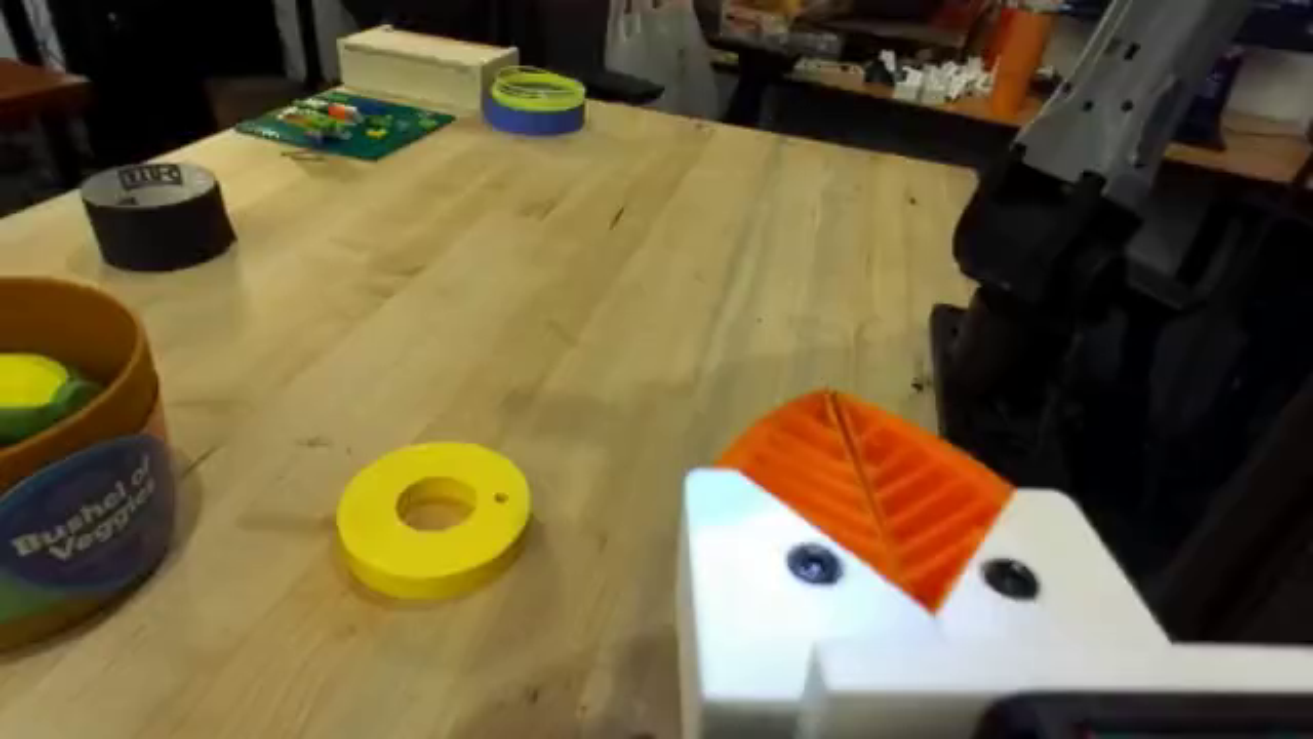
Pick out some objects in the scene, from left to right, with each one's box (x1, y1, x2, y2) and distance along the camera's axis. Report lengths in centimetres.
1. black tape roll: [80, 164, 236, 271]; 51.3 cm
2. green circuit board: [236, 90, 453, 160]; 79.3 cm
3. yellow ring: [336, 443, 531, 599]; 32.6 cm
4. blue tape roll: [482, 94, 585, 135]; 83.6 cm
5. yellow ring: [490, 66, 587, 113]; 87.0 cm
6. white plastic bag: [605, 0, 718, 119]; 150.3 cm

